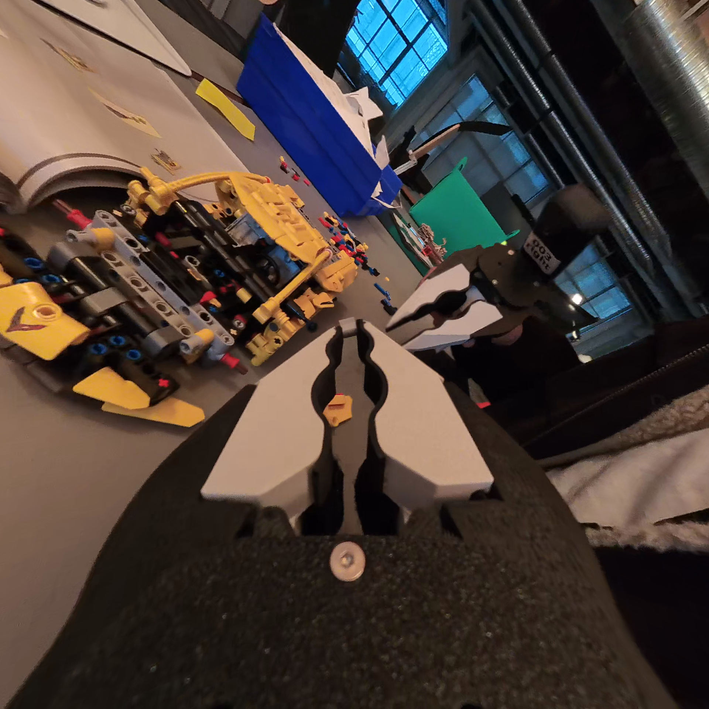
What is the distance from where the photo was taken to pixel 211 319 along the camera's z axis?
0.156 meters

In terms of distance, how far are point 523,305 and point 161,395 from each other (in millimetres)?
292

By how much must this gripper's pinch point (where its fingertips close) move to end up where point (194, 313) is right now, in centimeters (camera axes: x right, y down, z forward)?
(-8.2, -0.7, -0.1)

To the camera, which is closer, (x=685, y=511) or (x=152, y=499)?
(x=152, y=499)

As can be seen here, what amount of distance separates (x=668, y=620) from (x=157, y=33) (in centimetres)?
69.3

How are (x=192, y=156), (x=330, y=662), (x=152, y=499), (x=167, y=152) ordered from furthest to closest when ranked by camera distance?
(x=192, y=156)
(x=167, y=152)
(x=152, y=499)
(x=330, y=662)

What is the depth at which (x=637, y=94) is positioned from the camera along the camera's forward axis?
3.545 metres

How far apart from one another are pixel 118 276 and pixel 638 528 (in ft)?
0.961

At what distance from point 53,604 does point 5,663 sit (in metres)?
0.013

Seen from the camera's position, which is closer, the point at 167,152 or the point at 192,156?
the point at 167,152

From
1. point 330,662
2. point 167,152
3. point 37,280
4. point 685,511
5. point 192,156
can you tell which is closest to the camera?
point 330,662

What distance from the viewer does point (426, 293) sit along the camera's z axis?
0.281 metres

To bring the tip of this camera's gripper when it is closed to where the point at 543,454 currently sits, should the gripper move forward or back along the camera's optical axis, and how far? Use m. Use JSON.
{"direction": "forward", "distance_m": 0.130}

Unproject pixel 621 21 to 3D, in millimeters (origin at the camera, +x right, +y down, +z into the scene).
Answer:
(2106, -2631, 2348)

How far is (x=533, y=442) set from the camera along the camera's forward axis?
0.292m

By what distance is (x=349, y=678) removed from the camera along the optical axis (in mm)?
38

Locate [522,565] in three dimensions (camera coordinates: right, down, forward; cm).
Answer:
(3.0, 3.7, 5.2)

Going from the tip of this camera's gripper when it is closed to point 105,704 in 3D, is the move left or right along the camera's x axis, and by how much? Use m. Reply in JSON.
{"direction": "left", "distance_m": 0.031}

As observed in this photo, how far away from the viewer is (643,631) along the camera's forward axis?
0.146 meters

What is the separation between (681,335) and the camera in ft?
0.867

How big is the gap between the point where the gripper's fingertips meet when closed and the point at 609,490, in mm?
216

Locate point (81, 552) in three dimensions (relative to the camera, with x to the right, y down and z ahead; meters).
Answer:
(-0.091, 0.066, 0.100)

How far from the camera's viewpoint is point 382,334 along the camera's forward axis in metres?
0.121

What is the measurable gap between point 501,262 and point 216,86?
477mm

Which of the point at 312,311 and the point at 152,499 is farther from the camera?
the point at 312,311

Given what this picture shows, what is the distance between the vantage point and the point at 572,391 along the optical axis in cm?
31.1
